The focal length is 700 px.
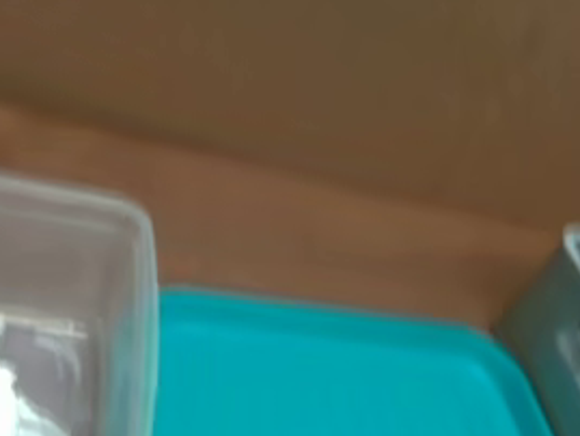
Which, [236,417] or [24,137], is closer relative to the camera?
[236,417]

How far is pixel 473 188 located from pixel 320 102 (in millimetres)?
190

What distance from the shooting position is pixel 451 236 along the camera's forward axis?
2.203 feet

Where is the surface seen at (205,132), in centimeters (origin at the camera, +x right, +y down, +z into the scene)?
(-7.5, -7.6, 62.8)

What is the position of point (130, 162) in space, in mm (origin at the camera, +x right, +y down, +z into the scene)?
(-133, -46, 589)

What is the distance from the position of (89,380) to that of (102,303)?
0.046m

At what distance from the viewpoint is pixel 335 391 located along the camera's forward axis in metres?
0.469

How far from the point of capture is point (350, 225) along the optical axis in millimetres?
627

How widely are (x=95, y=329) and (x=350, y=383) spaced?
174 mm

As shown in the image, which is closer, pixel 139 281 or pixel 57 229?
pixel 139 281

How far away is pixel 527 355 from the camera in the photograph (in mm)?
535

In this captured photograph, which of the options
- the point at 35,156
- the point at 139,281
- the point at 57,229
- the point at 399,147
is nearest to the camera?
the point at 139,281

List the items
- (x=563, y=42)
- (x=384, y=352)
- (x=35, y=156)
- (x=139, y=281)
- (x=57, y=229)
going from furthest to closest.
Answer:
(x=563, y=42) > (x=35, y=156) > (x=384, y=352) > (x=57, y=229) > (x=139, y=281)

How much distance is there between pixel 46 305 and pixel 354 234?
28.7 cm

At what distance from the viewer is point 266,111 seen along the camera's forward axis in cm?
61.8

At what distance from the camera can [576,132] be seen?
66.6 centimetres

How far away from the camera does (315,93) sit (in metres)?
0.611

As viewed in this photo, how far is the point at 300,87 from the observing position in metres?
0.607

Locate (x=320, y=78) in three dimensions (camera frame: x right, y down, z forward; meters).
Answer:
(0.026, -0.119, 0.602)

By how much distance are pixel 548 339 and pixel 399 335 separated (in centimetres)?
11.1

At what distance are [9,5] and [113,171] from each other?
0.150m

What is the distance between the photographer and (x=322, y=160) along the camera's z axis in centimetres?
65.8

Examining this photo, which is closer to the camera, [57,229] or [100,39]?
[57,229]
